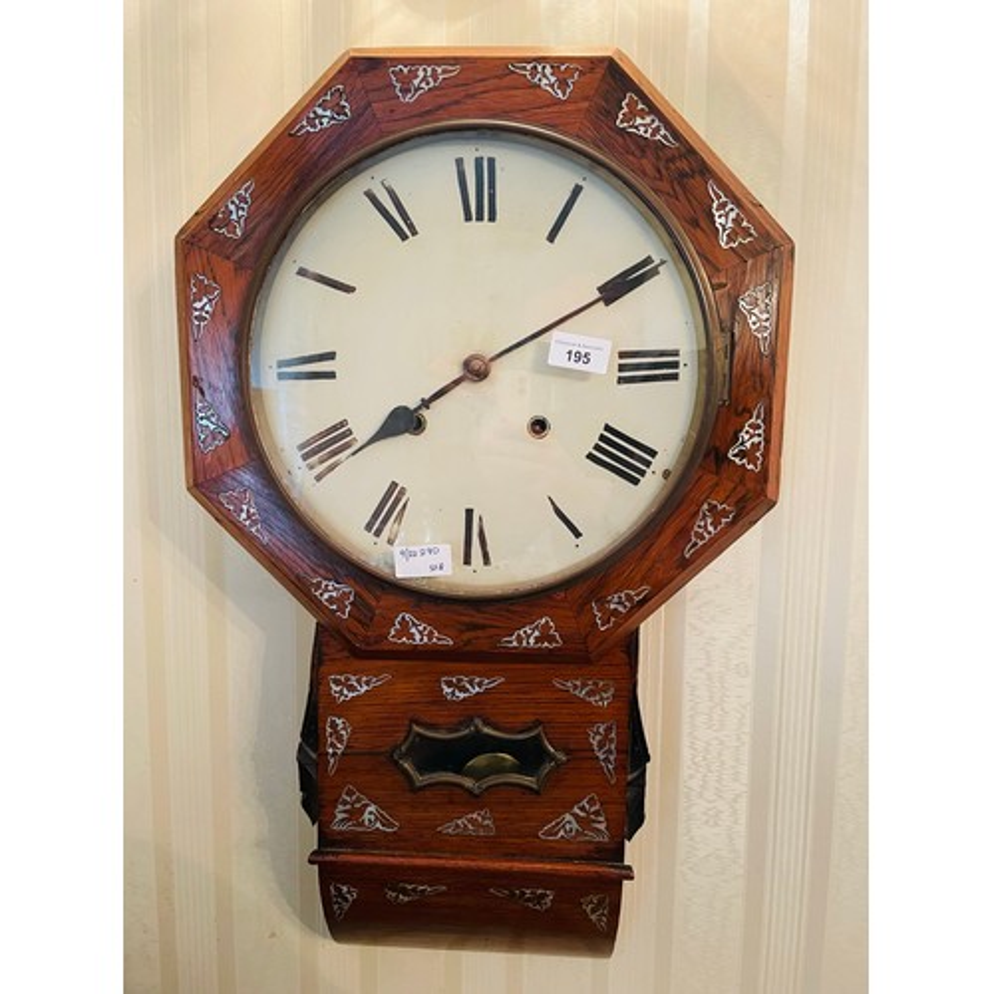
The distance separating the octagonal wooden clock case at (x=480, y=456) and the white clock dial at (x=478, y=364) is roughly 6.2 centimeters.
The object referred to as the octagonal wooden clock case at (x=480, y=456) is roughly 60.3 centimeters long.
The octagonal wooden clock case at (x=480, y=456) is approximately 39.8 centimeters in width.
